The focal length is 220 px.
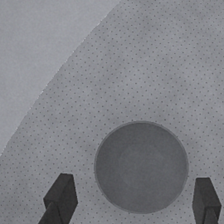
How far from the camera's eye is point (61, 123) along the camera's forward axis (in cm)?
36.3

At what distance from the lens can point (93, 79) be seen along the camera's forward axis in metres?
0.368

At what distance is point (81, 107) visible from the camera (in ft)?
1.190

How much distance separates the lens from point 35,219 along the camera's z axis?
13.53 inches

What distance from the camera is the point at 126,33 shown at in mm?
374

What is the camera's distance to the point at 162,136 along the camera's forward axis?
31.8cm

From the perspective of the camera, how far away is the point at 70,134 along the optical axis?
358 mm

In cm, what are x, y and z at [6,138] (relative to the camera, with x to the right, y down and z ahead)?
(-56.2, 13.8, 108.8)

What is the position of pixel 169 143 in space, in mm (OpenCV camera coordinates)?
(84, 46, 316)

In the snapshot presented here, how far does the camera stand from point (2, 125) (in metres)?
1.103

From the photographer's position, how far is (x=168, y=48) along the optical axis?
36.1cm
